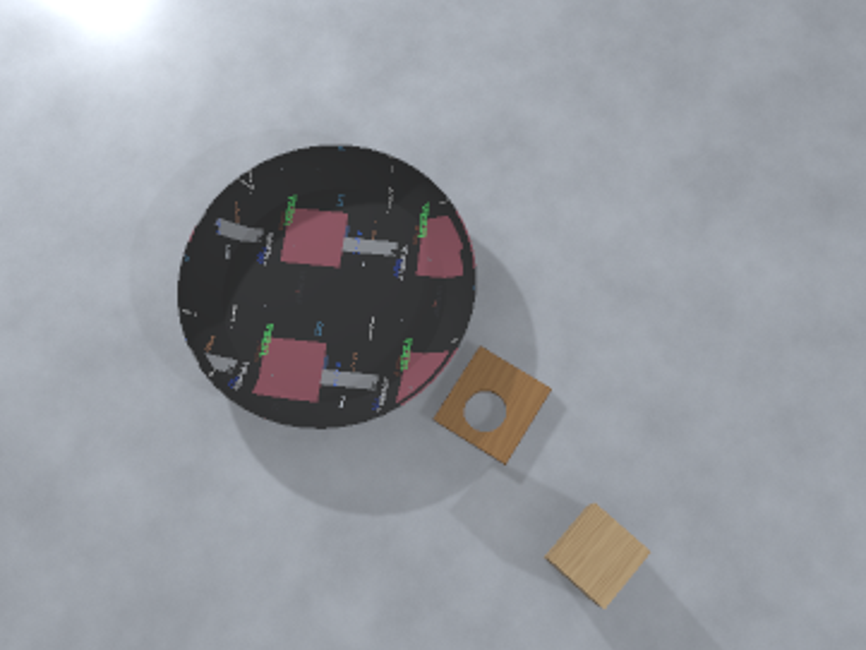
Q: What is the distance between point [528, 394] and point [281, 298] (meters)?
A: 0.210 meters
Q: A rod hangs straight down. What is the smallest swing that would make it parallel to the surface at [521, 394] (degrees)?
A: 90°
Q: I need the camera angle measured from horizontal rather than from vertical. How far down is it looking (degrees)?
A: 74°
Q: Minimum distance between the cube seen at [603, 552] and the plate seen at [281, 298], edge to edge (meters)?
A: 0.144 meters
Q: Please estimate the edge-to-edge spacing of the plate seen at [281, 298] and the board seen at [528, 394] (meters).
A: 0.019 meters
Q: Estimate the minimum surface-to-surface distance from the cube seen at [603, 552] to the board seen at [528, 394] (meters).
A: 0.065 meters
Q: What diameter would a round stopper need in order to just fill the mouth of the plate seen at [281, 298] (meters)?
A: 0.226 meters
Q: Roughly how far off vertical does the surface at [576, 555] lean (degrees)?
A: 90°
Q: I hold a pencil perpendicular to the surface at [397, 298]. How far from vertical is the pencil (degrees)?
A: 0°
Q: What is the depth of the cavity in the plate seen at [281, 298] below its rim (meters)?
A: 0.027 meters
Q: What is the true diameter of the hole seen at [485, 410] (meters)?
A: 0.032 meters
